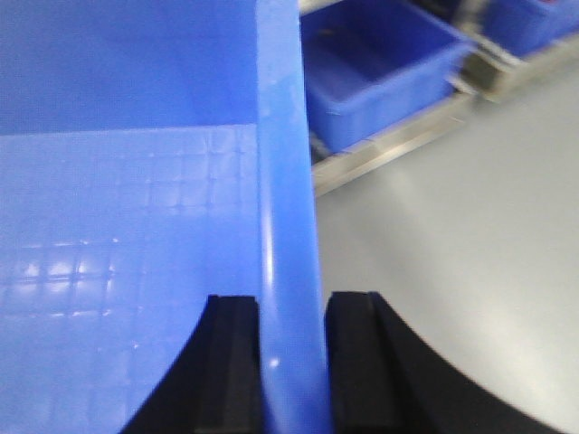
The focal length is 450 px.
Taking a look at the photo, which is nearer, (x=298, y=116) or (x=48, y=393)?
(x=298, y=116)

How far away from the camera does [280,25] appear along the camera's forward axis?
136mm

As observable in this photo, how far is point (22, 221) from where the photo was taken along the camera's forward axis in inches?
11.74

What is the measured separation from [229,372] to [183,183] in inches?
9.09

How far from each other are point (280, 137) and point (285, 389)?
5.7 centimetres

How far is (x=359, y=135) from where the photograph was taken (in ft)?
4.860

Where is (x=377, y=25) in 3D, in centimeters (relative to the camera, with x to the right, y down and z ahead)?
(34.9, -69.9, 177.0)

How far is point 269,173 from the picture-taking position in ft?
0.347

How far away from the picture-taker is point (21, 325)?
0.888 ft

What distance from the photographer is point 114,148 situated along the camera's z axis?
0.985 ft

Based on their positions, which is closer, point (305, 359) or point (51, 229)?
point (305, 359)

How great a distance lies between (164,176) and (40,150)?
0.284ft

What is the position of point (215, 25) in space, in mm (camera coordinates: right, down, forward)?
(-43, -104, 264)

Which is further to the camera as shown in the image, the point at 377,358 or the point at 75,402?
the point at 75,402

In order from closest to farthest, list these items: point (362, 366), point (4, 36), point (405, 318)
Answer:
1. point (362, 366)
2. point (4, 36)
3. point (405, 318)

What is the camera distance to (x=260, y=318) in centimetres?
10.7

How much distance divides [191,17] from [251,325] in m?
0.221

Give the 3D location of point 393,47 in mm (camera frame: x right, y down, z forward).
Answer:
(386, -578, 1668)

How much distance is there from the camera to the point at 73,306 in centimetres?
27.4

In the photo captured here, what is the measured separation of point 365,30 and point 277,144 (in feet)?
6.085

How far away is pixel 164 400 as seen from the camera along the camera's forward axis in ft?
0.247

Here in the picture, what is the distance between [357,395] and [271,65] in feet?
0.278

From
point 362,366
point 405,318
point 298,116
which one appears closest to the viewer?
point 362,366
